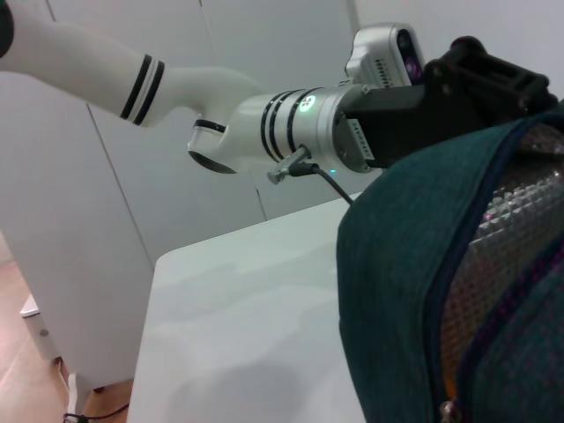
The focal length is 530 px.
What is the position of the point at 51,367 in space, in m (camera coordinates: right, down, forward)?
(-0.898, 0.587, 2.047)

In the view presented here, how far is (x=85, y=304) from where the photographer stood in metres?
1.61

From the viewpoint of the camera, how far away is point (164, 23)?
1.34 metres

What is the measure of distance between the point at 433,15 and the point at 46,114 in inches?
39.26

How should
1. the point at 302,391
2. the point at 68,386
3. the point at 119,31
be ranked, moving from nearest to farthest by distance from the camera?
the point at 302,391, the point at 119,31, the point at 68,386

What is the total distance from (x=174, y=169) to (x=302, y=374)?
1129mm

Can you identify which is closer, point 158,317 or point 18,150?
point 158,317

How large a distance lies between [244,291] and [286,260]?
76 millimetres

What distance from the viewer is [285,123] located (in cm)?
36.2

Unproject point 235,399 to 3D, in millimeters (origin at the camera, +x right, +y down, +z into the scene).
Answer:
(-39, 141, 405)

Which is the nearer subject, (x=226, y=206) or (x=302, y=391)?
(x=302, y=391)

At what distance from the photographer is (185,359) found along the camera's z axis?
0.47 metres

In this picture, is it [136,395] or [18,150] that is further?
[18,150]

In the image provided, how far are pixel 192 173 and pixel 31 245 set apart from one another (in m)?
0.51

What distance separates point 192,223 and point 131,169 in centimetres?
22.3

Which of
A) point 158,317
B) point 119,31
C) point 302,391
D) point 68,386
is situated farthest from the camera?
point 68,386

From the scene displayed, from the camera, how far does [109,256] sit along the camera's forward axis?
1555 millimetres

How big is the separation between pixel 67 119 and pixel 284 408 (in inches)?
48.60

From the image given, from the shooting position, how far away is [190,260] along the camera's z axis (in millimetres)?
701

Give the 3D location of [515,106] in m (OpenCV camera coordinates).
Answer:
(0.093, -0.044, 0.220)

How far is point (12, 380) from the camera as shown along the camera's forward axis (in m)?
2.04

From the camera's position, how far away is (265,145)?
390 millimetres

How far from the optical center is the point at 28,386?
196.4cm
